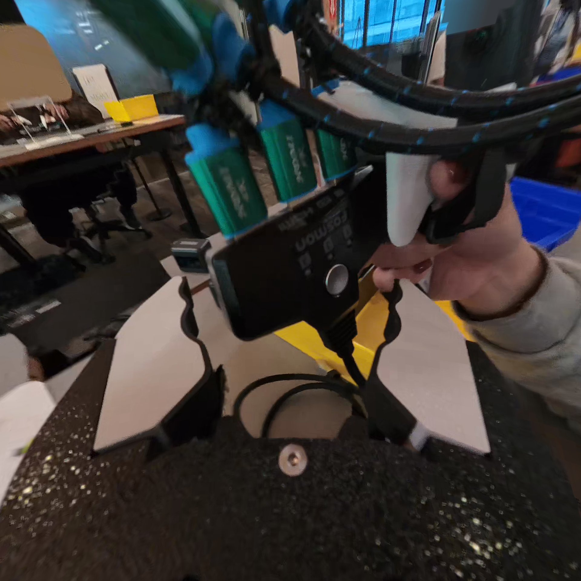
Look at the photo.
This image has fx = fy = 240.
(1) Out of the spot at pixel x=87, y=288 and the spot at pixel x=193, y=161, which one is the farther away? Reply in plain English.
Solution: The spot at pixel x=87, y=288 is the farther one.
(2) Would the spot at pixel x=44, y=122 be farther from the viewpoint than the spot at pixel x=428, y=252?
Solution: yes
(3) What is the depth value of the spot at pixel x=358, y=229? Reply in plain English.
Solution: Close to 117 mm.
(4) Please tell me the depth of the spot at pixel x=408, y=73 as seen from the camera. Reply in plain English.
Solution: 1648 mm.
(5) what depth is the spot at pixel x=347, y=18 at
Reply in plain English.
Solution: Approximately 4218 mm.
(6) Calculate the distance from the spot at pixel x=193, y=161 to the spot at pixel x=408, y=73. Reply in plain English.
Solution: Straight line: 2280 mm.
